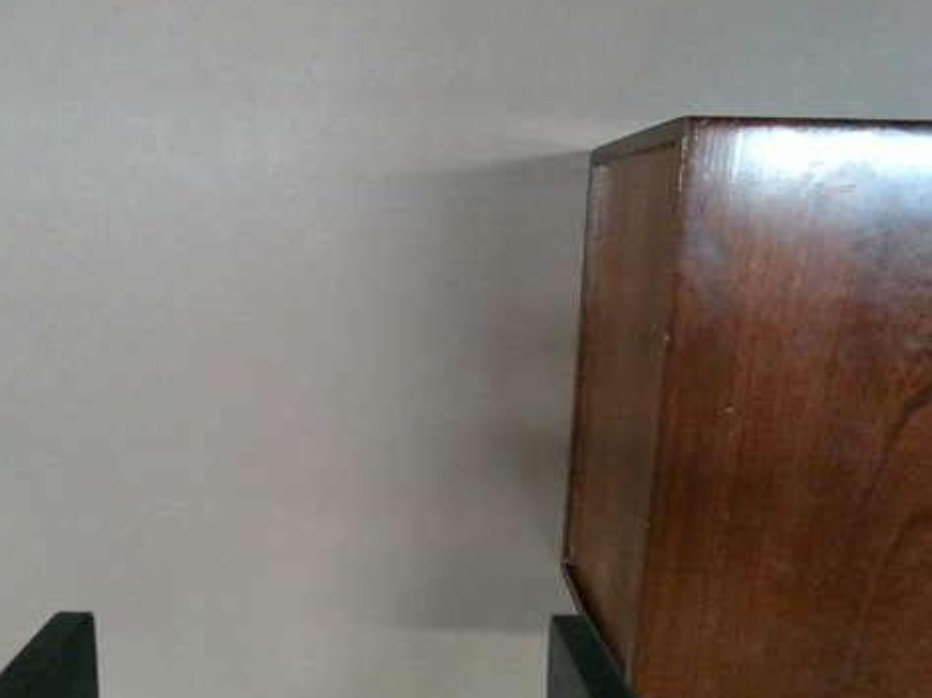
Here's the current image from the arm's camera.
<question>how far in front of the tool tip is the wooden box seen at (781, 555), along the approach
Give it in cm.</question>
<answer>About 25.8 centimeters along the axis.</answer>
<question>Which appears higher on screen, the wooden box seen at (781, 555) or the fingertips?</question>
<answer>In the 2D image, the wooden box seen at (781, 555) appears higher than the fingertips.</answer>
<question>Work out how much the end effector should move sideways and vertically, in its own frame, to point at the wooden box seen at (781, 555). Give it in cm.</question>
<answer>Shift 24.0 centimeters right and 6.7 centimeters down.</answer>
